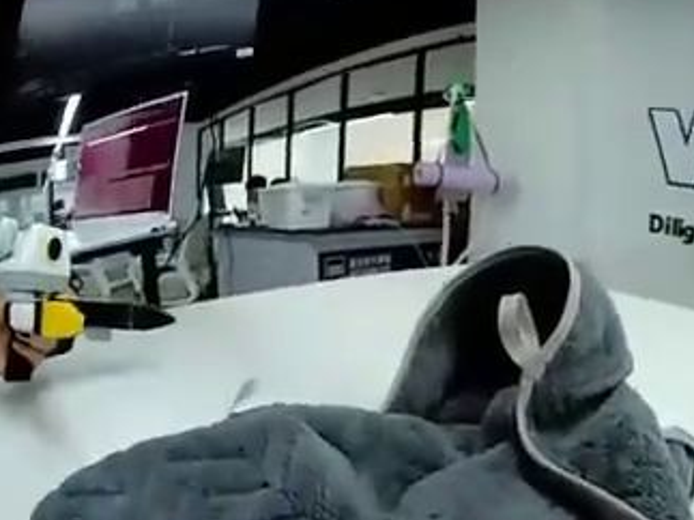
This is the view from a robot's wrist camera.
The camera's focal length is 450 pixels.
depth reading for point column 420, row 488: 15.9cm
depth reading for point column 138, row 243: 76.2cm
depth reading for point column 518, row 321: 19.9cm
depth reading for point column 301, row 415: 18.2cm
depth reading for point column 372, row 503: 14.2cm
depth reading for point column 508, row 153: 263.4cm
